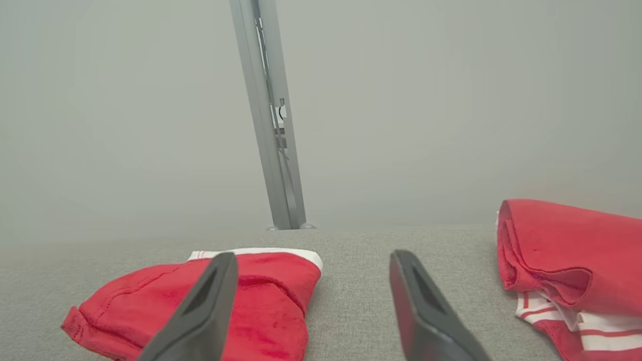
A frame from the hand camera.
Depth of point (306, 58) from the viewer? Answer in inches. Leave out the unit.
28.2
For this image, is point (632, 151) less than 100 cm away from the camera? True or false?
true
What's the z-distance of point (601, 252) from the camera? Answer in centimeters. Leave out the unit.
32.1
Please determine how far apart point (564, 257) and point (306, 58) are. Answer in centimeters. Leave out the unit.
54.1
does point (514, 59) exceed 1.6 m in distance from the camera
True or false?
false
